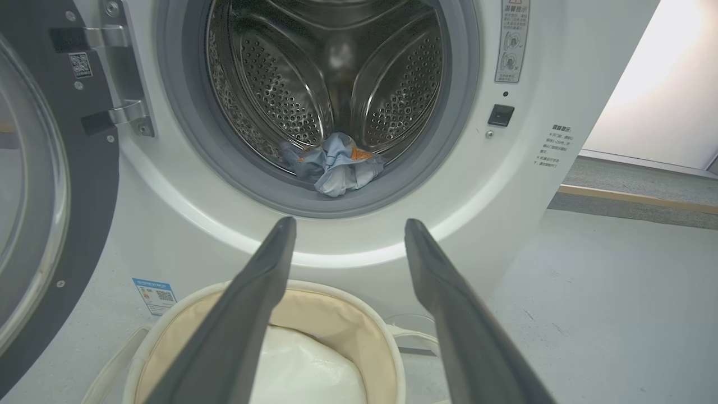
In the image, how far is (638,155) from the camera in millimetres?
1398

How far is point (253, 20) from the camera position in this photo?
0.559m

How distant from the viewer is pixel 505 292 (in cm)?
72.3

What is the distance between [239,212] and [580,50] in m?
0.434

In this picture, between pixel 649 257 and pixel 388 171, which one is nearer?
pixel 388 171

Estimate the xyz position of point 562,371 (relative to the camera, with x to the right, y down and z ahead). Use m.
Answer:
(0.433, 0.370, 0.559)

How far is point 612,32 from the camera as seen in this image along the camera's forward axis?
0.233 metres

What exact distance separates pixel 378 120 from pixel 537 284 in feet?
2.064

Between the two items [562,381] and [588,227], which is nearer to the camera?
[562,381]

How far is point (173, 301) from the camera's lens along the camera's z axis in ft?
1.631

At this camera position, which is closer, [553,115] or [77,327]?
[553,115]

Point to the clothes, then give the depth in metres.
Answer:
(336, 169), 0.372 metres

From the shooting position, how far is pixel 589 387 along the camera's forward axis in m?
0.535

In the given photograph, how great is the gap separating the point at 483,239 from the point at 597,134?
1.447 m

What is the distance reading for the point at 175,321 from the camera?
1.208 ft

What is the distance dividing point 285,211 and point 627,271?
1.080m

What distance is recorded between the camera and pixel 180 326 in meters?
0.377

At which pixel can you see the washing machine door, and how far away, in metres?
(95, 185), 0.278 metres

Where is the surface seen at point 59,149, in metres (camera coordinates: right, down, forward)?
(-0.262, -0.041, 0.232)
